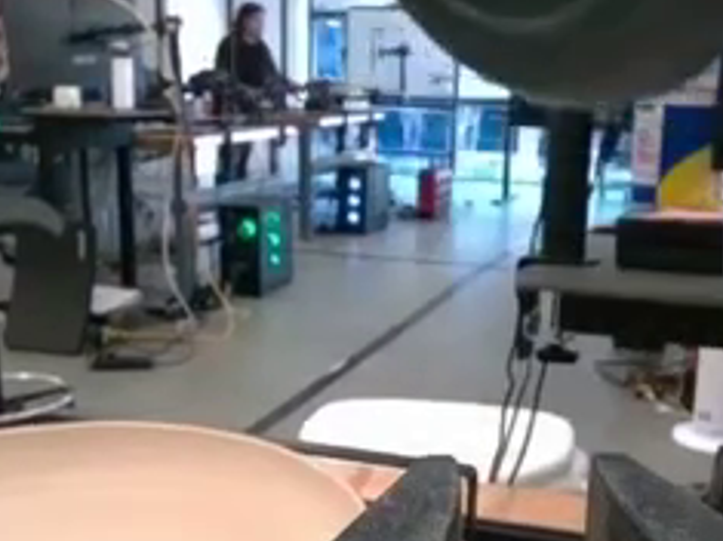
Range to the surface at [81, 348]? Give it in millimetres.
3591 mm
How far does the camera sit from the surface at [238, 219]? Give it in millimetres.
4579 mm
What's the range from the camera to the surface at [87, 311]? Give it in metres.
3.522 m
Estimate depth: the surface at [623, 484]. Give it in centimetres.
9.2 cm
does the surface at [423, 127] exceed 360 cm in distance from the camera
yep
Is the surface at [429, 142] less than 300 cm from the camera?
nope
